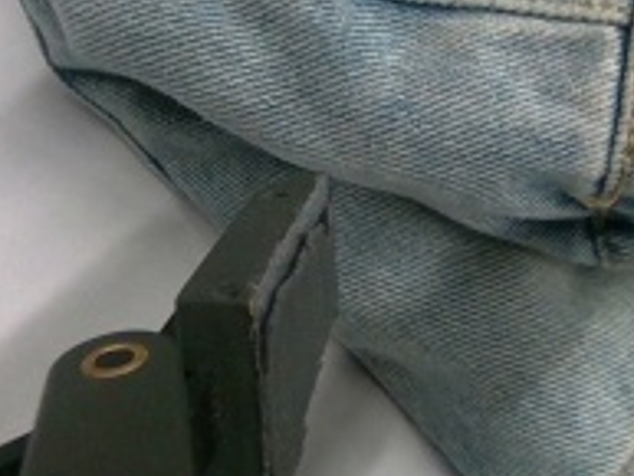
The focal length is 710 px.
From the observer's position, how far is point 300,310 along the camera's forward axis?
84 mm

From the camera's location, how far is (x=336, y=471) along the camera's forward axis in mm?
136

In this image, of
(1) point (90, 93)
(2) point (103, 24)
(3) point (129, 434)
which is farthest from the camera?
(1) point (90, 93)

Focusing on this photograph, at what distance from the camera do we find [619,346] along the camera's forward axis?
130 millimetres

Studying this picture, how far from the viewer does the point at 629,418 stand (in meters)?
0.13

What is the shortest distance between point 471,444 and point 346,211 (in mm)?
51

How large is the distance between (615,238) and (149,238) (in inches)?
3.46

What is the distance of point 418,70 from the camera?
10.9cm

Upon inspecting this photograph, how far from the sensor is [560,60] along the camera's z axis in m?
0.10

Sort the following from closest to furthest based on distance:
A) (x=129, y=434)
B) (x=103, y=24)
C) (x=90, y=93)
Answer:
(x=129, y=434), (x=103, y=24), (x=90, y=93)

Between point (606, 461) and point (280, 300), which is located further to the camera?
point (606, 461)

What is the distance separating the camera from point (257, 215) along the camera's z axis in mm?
86

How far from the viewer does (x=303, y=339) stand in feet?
0.28

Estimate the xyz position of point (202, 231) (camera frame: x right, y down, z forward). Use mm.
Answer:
(-22, -2, 148)

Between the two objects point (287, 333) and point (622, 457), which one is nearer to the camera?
point (287, 333)

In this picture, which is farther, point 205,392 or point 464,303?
point 464,303

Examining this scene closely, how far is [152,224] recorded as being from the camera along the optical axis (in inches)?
5.81

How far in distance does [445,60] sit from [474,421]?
0.07 metres

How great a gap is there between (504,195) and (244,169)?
0.155 feet

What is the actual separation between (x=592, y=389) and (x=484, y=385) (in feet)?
0.07

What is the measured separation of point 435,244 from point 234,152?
3.9cm

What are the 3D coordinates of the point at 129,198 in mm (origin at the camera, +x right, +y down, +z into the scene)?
(-36, -8, 149)

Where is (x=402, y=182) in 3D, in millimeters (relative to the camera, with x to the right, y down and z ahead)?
(14, -9, 110)
